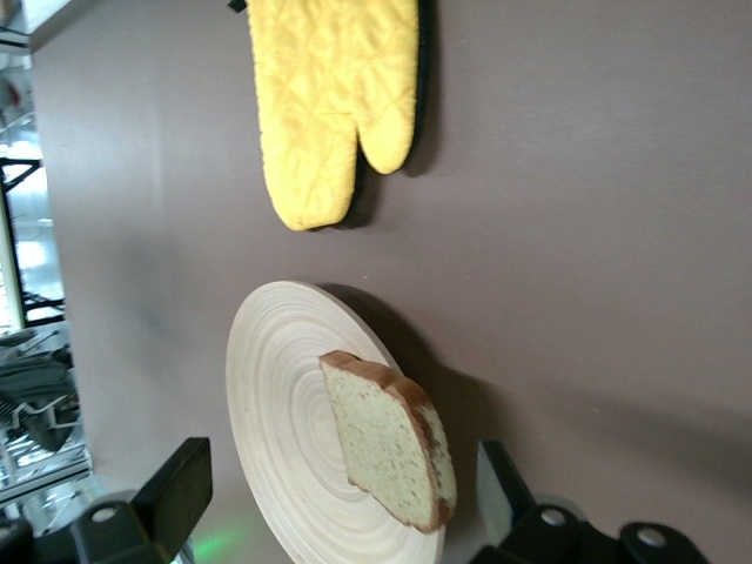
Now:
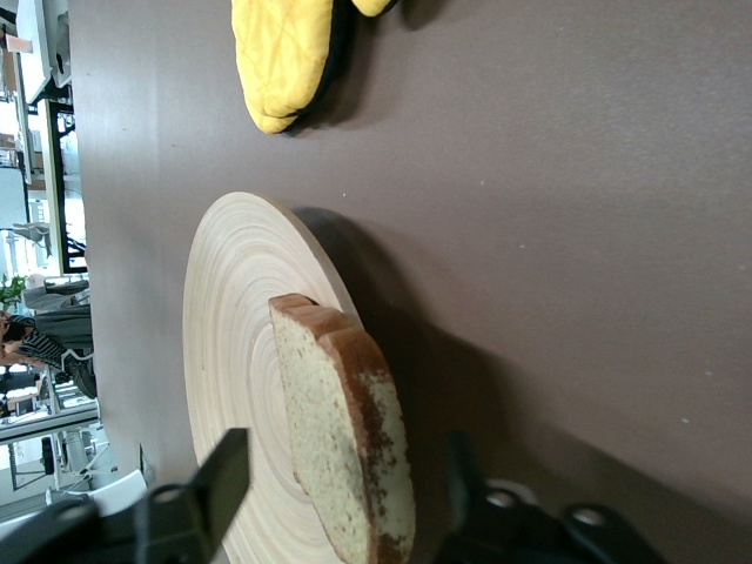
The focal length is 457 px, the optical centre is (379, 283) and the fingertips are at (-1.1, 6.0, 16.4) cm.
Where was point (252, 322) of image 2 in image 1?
[292, 370]
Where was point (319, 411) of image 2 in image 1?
[383, 432]
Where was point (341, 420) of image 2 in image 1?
[406, 435]
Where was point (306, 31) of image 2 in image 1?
[337, 178]
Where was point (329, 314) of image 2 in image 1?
[382, 369]
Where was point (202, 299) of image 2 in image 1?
[244, 356]
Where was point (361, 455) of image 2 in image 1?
[424, 454]
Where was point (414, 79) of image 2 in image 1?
[415, 207]
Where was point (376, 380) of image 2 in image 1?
[426, 409]
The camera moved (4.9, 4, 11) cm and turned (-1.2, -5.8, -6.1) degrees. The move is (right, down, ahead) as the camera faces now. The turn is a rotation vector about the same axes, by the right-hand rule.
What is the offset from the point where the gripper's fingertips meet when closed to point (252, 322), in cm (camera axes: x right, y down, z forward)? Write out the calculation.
Match in image 1: (292, 370)
Lens distortion: small
Without the rotation = (292, 370) rotated by (1.2, 5.8, 6.1) degrees = (331, 352)
Parallax in x = 331 - 252 = 79 px
Pixels from centre = 331 - 379 = -48 px
Depth = (focal length * move right - pixels from centre * move ahead) / parallax = (457 * 4.9 - (-48) * 11) / 79 = (2239.3 - (-528)) / 79 = 2767.3 / 79 = 35.0 cm
Right of the camera = (x - centre x) * depth / focal length = (252 - 379) * 35.0 / 457 = -9.7 cm
Down from the camera = (y - centre y) * depth / focal length = (322 - 283) * 35.0 / 457 = 3.0 cm
From the fingertips = (right, down, depth) - fingertips = (-9.7, 3.0, 35.0) - (-1.1, 6.0, 16.4) = (-8.6, -3.0, 18.6) cm
Between the fingers? no
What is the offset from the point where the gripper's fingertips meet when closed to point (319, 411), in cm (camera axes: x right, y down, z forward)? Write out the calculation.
Match in image 1: (383, 432)
Lens distortion: small
Without the rotation = (383, 432) rotated by (1.2, 5.8, 6.1) degrees = (414, 424)
Parallax in x = 414 - 319 = 95 px
Pixels from centre = 414 - 379 = 35 px
Depth = (focal length * move right - pixels from centre * move ahead) / parallax = (457 * 4.9 - 35 * 11) / 95 = (2239.3 - 385) / 95 = 1854.3 / 95 = 19.5 cm
Right of the camera = (x - centre x) * depth / focal length = (319 - 379) * 19.5 / 457 = -2.6 cm
Down from the camera = (y - centre y) * depth / focal length = (411 - 283) * 19.5 / 457 = 5.5 cm
From the fingertips = (right, down, depth) - fingertips = (-2.6, 5.5, 19.5) - (-1.1, 6.0, 16.4) = (-1.5, -0.5, 3.1) cm
Between the fingers? no
